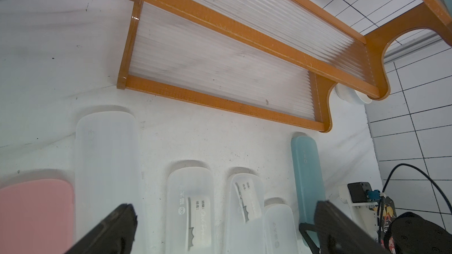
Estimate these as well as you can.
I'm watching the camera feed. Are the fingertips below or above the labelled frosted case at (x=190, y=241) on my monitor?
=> above
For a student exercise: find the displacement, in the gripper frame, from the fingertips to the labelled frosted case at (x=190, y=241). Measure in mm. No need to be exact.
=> 42 mm to the left; 218 mm down; 106 mm forward
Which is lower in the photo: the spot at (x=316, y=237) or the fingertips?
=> the spot at (x=316, y=237)
